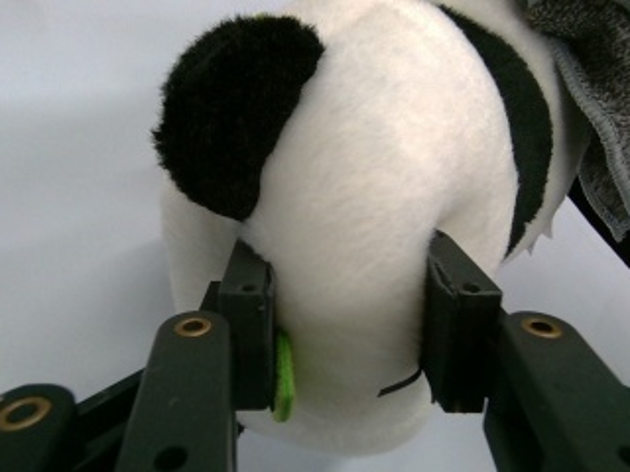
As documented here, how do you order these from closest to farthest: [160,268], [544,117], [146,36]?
[544,117] < [160,268] < [146,36]

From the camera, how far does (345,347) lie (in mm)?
90

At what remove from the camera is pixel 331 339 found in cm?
8.9

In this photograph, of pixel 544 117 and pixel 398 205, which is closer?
pixel 398 205

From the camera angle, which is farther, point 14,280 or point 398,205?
point 14,280

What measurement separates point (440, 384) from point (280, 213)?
0.044 metres

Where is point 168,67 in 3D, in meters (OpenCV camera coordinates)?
(-0.088, -0.101, 0.253)

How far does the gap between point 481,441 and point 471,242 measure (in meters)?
0.184

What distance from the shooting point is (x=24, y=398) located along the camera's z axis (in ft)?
0.186

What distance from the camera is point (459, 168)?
95 mm

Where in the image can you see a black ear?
[231, 109]

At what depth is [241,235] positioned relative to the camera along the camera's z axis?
9.4 centimetres

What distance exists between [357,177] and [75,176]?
0.150 meters

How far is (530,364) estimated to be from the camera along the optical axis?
0.200ft

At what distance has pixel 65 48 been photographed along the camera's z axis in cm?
21.9

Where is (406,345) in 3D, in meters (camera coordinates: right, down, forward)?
(0.019, 0.023, 0.090)

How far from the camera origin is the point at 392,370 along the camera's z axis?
0.093m

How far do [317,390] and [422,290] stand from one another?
34mm
